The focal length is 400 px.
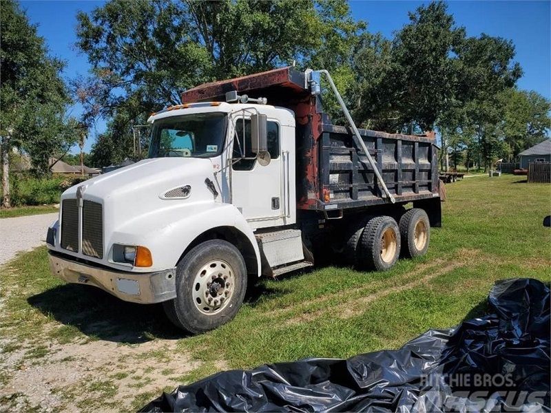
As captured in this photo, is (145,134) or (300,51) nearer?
(145,134)

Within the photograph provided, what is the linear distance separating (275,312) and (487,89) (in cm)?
3029

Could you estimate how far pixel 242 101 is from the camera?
5.21m

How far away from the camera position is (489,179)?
38.1 metres

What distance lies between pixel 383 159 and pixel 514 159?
253 feet

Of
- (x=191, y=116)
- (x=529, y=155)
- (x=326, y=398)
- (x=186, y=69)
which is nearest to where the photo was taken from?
(x=326, y=398)

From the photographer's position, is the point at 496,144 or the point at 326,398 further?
the point at 496,144

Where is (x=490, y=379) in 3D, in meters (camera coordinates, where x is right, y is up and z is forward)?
(1.51, -1.21, 2.83)

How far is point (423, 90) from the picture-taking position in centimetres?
2558

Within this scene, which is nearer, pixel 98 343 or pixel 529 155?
pixel 98 343

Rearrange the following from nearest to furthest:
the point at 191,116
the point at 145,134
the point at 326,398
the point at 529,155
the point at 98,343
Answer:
the point at 326,398 < the point at 98,343 < the point at 191,116 < the point at 145,134 < the point at 529,155

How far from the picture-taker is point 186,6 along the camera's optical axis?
729 inches

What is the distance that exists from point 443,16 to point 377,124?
8201 mm

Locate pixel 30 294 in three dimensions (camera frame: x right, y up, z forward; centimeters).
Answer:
(-375, -135, 617)

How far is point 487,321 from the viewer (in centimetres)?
358

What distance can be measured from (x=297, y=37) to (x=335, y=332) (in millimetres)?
15779

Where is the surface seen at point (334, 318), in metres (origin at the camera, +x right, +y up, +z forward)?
(0.70, -1.33, 4.78)

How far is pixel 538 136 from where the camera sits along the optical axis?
7675 cm

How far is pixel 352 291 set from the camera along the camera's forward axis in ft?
19.2

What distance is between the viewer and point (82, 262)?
4547 mm

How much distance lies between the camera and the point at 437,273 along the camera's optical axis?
22.1 feet

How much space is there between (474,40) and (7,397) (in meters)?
31.3

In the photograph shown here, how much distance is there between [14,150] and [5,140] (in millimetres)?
2181
